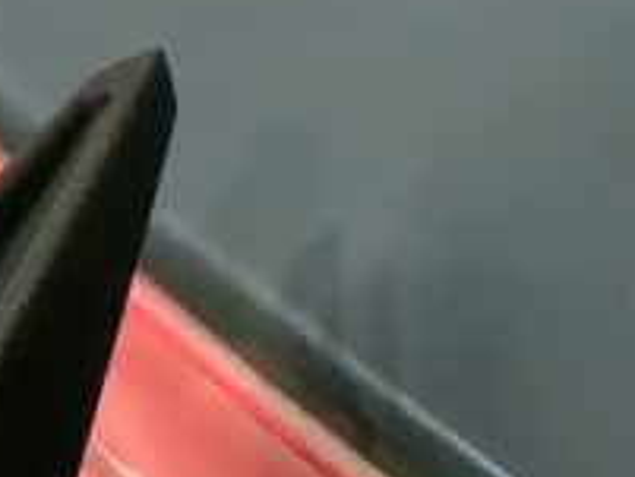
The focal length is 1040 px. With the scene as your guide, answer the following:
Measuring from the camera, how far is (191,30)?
207 mm

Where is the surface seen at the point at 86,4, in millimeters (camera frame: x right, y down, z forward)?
(-46, -48, 216)

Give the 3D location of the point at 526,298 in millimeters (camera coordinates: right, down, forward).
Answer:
(34, 10, 165)

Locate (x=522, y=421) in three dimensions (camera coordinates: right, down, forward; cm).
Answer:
(3.1, 2.7, 15.6)

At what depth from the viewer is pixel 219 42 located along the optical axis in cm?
20.3

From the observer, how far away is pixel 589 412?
0.154m

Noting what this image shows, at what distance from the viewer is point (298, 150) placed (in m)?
0.187

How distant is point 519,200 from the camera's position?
174 millimetres

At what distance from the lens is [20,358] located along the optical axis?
8.9 centimetres

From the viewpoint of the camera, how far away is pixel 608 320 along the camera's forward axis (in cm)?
16.0

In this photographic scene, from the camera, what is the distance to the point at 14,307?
0.293ft

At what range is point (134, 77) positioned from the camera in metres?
0.119
